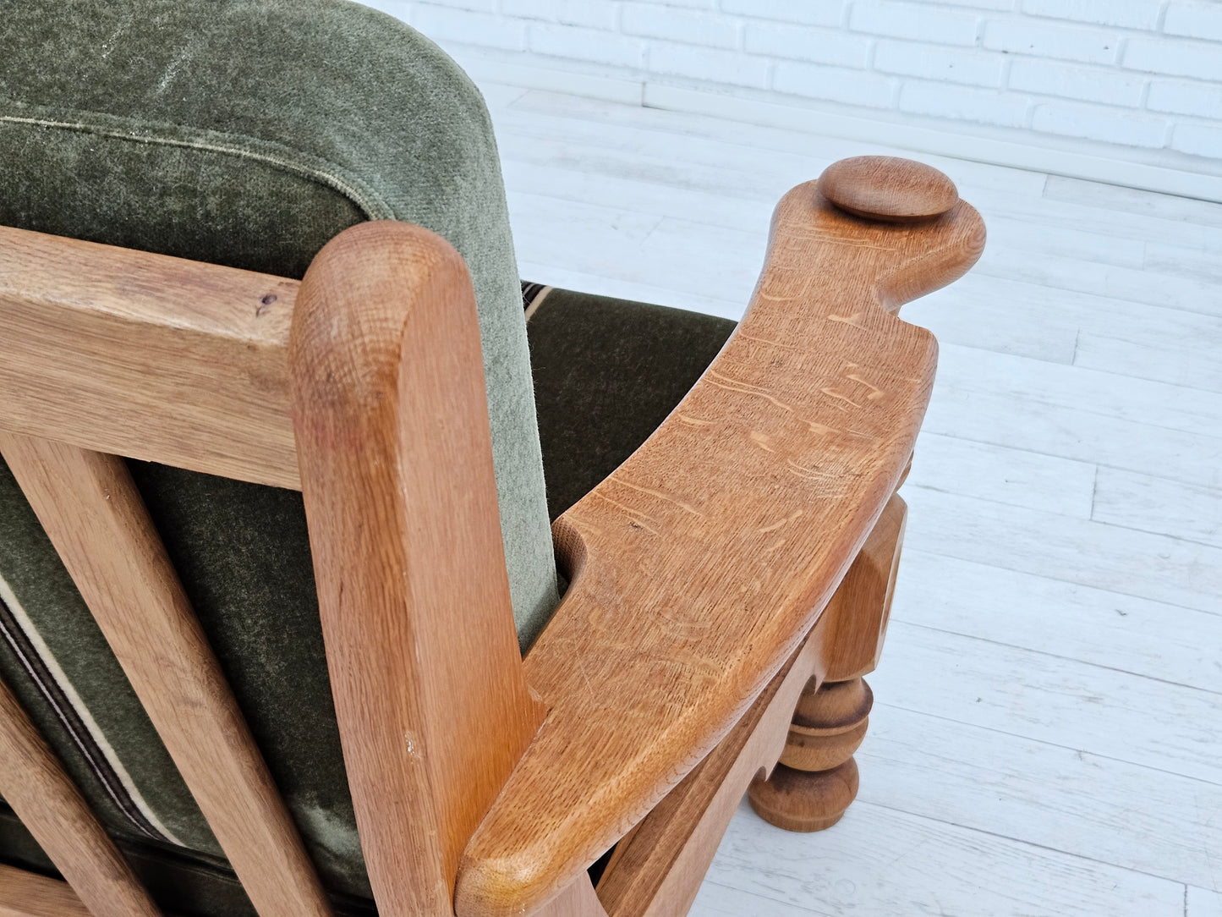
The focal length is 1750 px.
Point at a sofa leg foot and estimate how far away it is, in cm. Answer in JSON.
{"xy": [816, 760], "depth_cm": 135.3}
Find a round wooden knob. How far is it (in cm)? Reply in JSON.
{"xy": [889, 189], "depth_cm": 113.9}
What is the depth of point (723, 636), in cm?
86.1
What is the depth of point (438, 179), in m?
0.742
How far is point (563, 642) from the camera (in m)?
0.860
